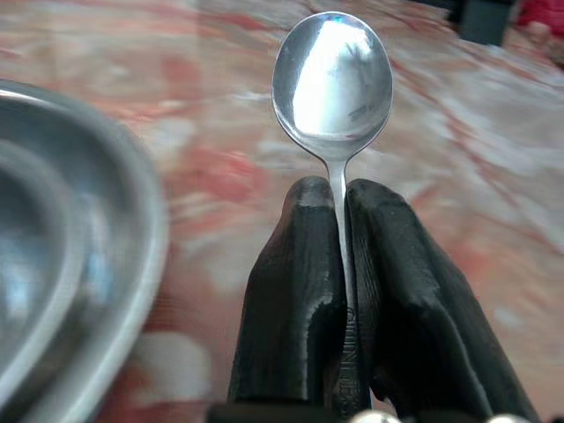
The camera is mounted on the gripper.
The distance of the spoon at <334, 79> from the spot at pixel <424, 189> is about 12.8 cm.
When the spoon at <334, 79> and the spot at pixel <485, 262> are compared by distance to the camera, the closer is the spoon at <334, 79>.
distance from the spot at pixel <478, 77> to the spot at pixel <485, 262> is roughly 28.0 cm
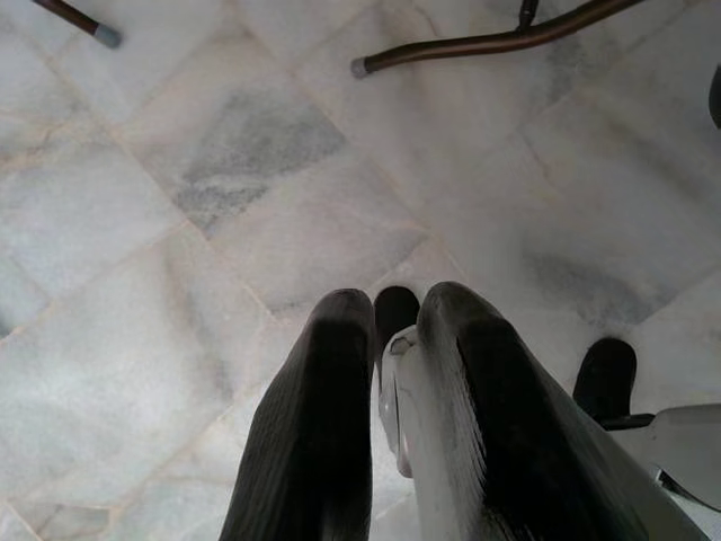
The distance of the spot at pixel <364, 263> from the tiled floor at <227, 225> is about 20.2 cm.
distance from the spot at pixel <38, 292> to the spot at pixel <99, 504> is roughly 31.4 cm
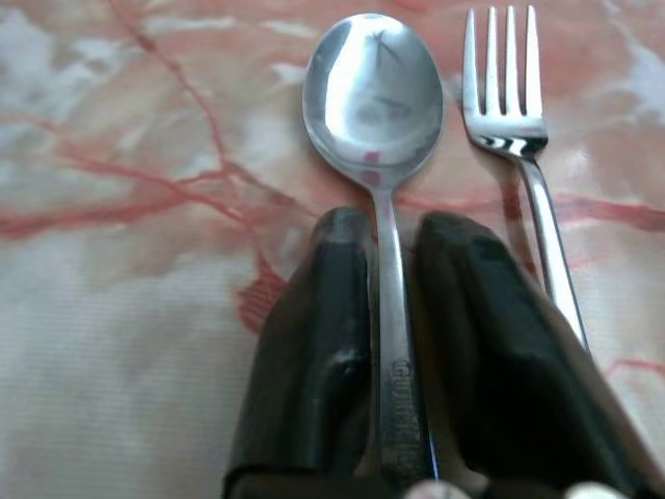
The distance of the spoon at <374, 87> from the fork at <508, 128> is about 4.2 cm.
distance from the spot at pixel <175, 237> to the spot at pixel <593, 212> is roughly 11.1 cm
